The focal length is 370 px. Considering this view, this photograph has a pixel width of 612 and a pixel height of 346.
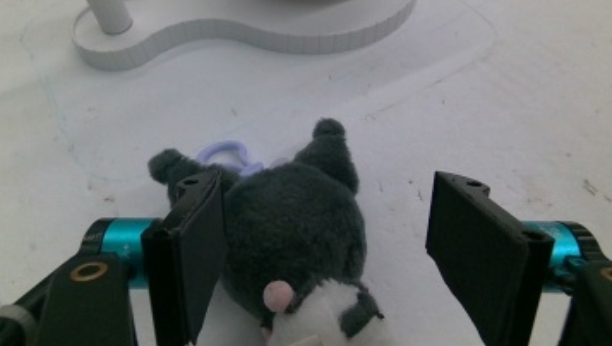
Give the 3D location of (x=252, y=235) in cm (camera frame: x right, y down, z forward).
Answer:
(-1.8, 2.1, 12.6)

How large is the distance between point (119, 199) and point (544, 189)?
0.224m

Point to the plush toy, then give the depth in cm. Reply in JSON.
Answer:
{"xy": [297, 249], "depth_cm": 12.5}

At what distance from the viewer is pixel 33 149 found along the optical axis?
203 mm

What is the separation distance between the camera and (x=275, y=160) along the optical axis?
0.205 m

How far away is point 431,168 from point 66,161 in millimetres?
201

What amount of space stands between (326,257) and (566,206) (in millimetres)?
146

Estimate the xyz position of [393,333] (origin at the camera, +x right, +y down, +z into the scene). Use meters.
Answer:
(0.038, 0.070, 0.162)

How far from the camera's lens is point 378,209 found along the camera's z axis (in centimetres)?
19.2

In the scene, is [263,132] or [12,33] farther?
[12,33]

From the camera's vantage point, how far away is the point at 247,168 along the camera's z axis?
7.81 inches

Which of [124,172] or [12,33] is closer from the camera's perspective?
[124,172]

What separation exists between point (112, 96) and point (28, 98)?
0.052m

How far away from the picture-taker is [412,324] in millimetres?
165

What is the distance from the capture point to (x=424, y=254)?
0.594 feet

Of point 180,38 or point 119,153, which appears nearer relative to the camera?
point 119,153

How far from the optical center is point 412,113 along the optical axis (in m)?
0.224

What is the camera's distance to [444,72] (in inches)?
9.52

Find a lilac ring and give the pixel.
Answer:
[223,156]
